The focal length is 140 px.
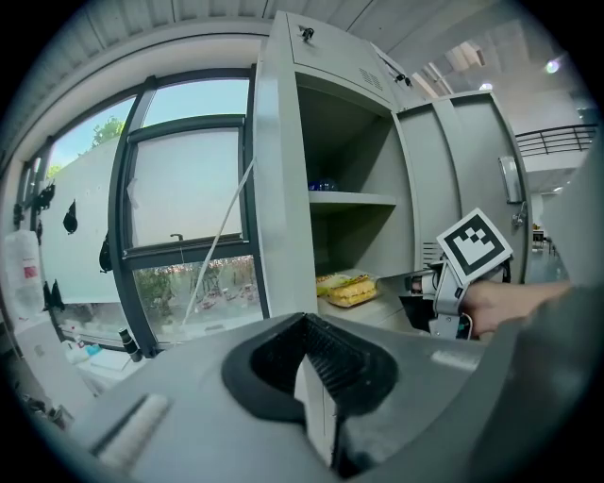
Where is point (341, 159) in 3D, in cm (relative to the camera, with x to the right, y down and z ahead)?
(13.9, -30.7, 47.3)

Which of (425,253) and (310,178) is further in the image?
(310,178)

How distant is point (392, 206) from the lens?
1.042 feet

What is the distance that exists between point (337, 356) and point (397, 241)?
33.4 cm

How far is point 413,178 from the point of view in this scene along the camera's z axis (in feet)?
0.804

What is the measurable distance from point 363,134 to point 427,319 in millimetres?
477

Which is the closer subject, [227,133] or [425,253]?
[425,253]

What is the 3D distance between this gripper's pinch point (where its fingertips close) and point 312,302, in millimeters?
61

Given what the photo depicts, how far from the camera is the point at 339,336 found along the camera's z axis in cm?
7.0

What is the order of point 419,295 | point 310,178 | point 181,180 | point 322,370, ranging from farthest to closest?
point 181,180, point 310,178, point 419,295, point 322,370

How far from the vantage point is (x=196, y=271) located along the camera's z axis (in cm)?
71.5

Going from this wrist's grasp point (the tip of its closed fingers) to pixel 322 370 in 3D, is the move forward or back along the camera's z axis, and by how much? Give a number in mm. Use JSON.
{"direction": "back", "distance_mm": 27}

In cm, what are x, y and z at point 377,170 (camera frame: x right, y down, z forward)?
(20.2, -19.8, 33.8)

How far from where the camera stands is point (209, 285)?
99.0cm

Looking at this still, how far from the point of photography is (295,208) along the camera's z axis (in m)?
0.156

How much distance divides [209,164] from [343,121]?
819mm

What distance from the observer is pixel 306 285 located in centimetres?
16.4

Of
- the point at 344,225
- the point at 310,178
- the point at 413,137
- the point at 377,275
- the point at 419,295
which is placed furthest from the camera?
the point at 310,178

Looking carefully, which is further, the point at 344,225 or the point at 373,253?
the point at 344,225

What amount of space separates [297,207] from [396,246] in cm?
29.4

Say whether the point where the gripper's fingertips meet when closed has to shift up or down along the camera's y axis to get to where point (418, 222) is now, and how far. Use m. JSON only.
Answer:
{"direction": "up", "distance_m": 0.097}

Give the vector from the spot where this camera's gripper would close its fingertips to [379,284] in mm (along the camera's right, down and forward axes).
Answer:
(113, 13, 95)

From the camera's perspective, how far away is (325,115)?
26.6 centimetres

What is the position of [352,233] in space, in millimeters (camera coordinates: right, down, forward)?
(169, -33, 476)

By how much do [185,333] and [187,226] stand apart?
85.3 centimetres

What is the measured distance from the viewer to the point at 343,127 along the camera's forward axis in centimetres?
32.0

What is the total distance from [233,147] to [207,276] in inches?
37.71
